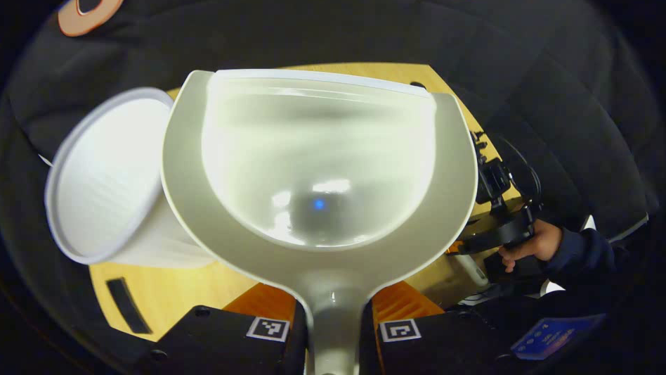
the pale grey dustpan at pixel (320, 174) compared to the wooden desktop at pixel (175, 289), nearer: the pale grey dustpan
3D distance between the wooden desktop at pixel (175, 289) and the spot at (243, 326): 395 millimeters
measured distance the spot at (211, 139) to the spot at (290, 223): 91 millimeters
the spot at (224, 130) vs the spot at (243, 326) closest: the spot at (243, 326)
